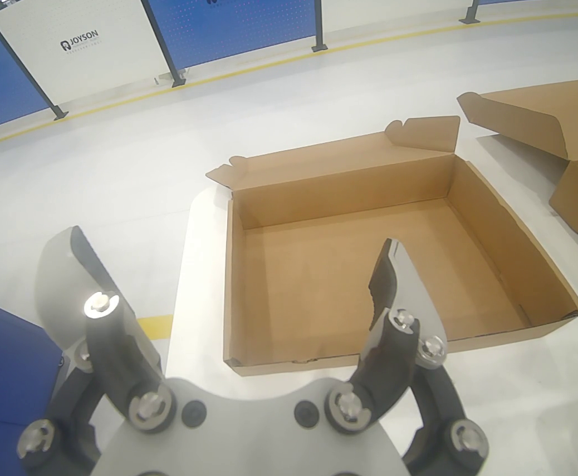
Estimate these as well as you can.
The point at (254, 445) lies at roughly 55 mm from the camera.
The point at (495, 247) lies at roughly 332 mm from the camera.
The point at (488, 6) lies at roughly 2639 mm from the camera.
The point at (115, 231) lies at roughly 1481 mm from the camera.
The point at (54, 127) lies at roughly 2529 mm from the camera.
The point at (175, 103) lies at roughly 2412 mm from the camera.
